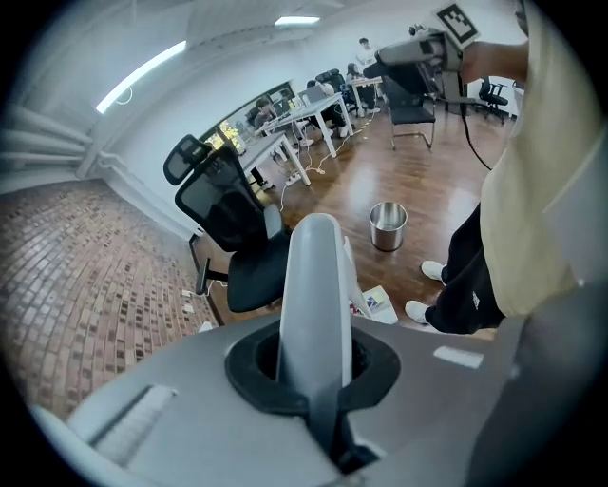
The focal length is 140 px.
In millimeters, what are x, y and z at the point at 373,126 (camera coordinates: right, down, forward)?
(1207, -1998, 2022)

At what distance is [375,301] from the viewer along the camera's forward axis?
83.8cm

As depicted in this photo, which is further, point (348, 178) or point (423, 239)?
point (348, 178)

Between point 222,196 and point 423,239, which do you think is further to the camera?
point 423,239

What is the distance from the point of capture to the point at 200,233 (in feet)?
8.683

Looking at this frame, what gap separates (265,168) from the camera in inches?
112.81

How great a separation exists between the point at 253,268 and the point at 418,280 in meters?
1.074

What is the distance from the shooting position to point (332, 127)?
2.329 meters

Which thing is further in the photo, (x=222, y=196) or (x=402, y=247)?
(x=402, y=247)

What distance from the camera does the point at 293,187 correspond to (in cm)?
197.3

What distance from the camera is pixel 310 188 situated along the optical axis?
178.6cm

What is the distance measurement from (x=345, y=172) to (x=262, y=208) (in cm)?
128.2

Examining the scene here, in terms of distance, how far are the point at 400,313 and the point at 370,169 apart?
1492 mm

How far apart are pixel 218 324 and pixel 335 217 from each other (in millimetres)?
1629

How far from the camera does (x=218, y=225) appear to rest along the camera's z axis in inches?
33.34

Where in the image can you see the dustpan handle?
(314,285)

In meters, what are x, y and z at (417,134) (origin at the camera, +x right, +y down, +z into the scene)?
(1.602, -1.492, 1.473)

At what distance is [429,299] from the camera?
714mm
